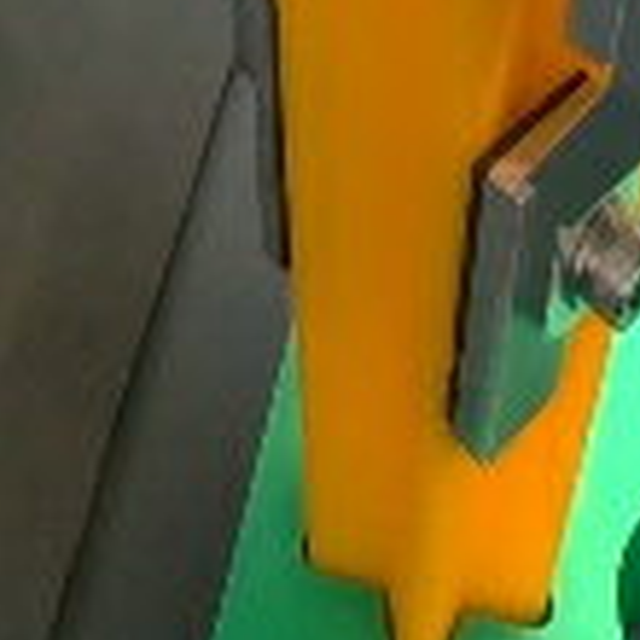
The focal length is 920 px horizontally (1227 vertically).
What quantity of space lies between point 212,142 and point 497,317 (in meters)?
0.240

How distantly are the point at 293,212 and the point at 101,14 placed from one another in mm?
201

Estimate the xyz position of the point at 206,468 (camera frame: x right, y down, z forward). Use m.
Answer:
(-0.034, 0.034, 0.276)

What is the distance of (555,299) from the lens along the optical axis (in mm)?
124

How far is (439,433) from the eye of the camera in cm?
15.0

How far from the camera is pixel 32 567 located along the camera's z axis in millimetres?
243

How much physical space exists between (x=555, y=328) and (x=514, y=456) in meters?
0.038

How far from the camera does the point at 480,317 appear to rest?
0.128 metres

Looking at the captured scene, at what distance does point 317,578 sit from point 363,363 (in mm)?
66

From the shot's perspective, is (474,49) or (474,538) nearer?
(474,49)

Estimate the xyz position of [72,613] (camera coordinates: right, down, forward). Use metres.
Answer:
(-0.069, 0.062, 0.251)

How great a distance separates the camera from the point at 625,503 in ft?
0.694

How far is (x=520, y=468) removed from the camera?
0.162m

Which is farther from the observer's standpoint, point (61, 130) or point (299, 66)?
point (61, 130)

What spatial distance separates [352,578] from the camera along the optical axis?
0.641 ft

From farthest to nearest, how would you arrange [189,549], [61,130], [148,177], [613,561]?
[148,177] > [61,130] > [189,549] > [613,561]

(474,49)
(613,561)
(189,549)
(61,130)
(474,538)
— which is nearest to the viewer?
(474,49)

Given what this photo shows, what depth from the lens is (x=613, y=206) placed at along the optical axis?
0.117 meters

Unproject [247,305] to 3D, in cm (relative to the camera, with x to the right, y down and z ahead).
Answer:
(-2.4, -0.3, 31.0)

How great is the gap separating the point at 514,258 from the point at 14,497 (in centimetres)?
17.0

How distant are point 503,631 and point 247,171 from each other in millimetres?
187

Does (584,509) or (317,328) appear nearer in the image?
(317,328)

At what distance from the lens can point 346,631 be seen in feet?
0.640
